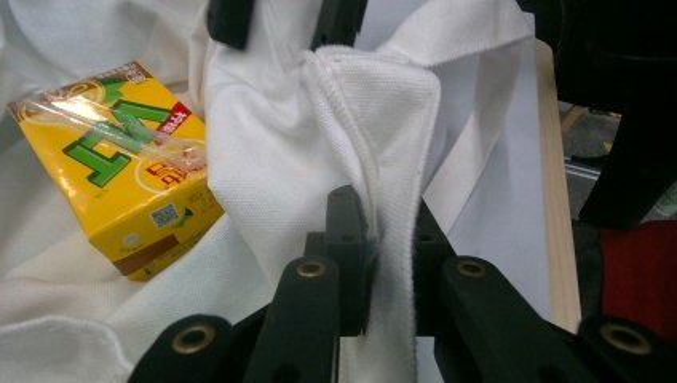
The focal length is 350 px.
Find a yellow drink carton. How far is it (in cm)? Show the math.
Position in the image: (114, 133)
Endpoints: (67, 198), (198, 118)
Size in pixels = sqrt((198 - 67)**2 + (198 - 118)**2) = 153 px
True size ~ 6.3 cm
Distance from the camera = focal length * true size / size in pixels = 350 * 6.3 / 153 = 14.4 cm
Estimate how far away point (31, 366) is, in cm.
10.3
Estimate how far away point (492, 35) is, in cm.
13.8
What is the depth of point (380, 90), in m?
0.10
